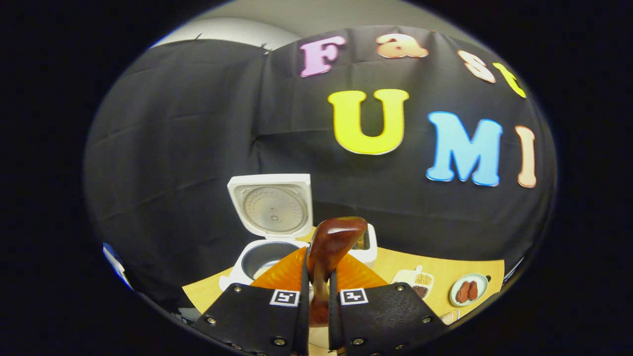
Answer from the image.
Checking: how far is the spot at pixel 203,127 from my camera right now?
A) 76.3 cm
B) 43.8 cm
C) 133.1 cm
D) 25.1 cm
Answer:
A
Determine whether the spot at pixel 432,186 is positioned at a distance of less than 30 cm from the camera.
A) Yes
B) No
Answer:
B
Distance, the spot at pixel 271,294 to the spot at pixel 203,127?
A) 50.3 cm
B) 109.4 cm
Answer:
B
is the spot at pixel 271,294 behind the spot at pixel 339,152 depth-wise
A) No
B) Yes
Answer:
A
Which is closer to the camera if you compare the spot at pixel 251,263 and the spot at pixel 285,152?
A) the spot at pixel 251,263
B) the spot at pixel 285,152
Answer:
A
